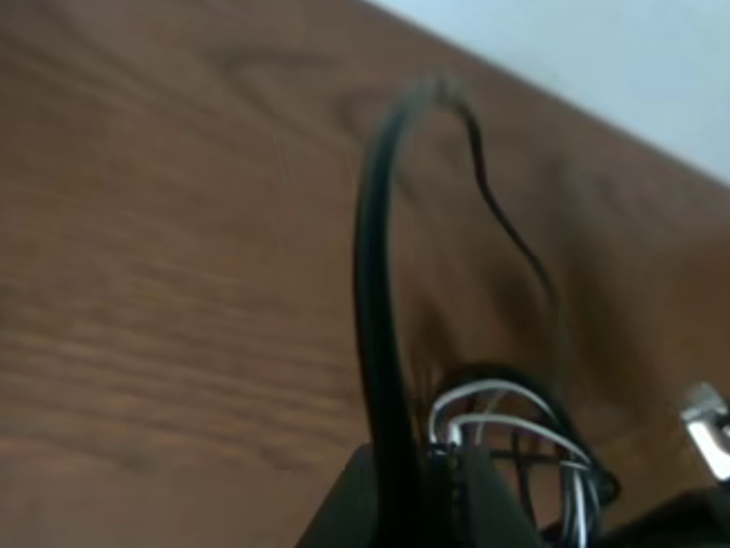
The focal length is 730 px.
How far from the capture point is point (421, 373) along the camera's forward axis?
1.699 feet

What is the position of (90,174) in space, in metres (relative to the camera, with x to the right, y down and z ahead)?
(-0.147, -0.054, 0.397)

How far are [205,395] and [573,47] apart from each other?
1.458 ft

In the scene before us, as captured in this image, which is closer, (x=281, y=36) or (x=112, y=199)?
(x=112, y=199)

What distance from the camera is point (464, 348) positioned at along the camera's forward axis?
1.802 ft

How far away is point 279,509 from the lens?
1.397ft

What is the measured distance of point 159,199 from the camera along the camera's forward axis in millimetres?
420

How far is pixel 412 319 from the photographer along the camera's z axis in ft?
1.713

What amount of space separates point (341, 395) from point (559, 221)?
30.5cm

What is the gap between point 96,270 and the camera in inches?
15.31

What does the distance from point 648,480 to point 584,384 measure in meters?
0.121

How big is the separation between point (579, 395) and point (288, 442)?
0.300 m

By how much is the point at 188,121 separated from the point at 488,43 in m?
0.305

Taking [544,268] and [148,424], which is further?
[544,268]

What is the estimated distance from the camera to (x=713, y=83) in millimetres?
687

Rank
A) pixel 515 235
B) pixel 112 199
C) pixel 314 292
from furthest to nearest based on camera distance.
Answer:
pixel 515 235 → pixel 314 292 → pixel 112 199

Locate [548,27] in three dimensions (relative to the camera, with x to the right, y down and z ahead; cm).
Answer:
(15.8, -21.2, 60.2)

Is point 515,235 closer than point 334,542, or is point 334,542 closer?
point 334,542

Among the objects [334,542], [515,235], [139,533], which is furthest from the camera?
[515,235]

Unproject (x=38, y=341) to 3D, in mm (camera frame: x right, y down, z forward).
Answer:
(-157, 32, 364)

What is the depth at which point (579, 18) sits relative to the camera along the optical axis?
0.587 meters

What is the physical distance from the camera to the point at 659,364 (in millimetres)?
723

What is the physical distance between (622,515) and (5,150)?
21.73 inches
